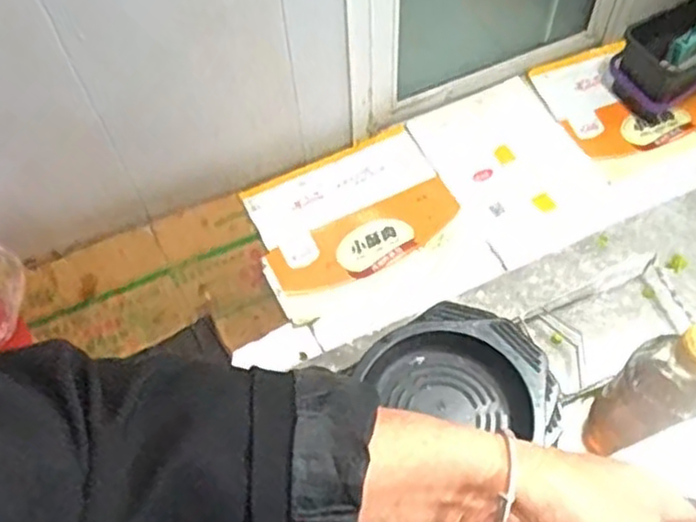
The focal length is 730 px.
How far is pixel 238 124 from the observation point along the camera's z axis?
165.0 centimetres

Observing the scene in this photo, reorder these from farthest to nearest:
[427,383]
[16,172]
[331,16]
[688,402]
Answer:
[16,172]
[331,16]
[427,383]
[688,402]

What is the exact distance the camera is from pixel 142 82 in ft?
5.01

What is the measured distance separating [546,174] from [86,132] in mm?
1060

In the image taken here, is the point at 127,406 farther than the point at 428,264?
No

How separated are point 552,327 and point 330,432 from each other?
40.9 centimetres

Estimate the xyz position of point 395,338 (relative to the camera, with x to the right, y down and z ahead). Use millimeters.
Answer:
(44, 70, 662)

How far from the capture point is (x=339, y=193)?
1.72 metres

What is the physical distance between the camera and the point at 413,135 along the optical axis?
5.885 feet

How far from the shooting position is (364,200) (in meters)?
1.71

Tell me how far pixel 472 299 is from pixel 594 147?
1.16 m

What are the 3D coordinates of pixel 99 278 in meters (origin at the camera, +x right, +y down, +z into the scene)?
(-0.532, 0.037, 1.569)

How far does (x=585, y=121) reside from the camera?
1783mm

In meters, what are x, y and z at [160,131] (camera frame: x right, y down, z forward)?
(-0.419, -0.289, 1.633)

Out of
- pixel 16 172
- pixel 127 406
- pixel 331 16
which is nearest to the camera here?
pixel 127 406

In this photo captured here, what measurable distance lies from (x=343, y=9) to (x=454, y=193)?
51.7cm

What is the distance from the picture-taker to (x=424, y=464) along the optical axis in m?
0.36

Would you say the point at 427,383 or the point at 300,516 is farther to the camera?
the point at 427,383

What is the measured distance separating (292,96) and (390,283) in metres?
0.47

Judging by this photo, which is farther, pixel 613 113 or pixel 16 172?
pixel 613 113

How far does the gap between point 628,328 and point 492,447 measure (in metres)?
0.42

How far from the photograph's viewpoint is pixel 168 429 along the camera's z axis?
1.148ft

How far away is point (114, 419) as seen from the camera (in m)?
0.35
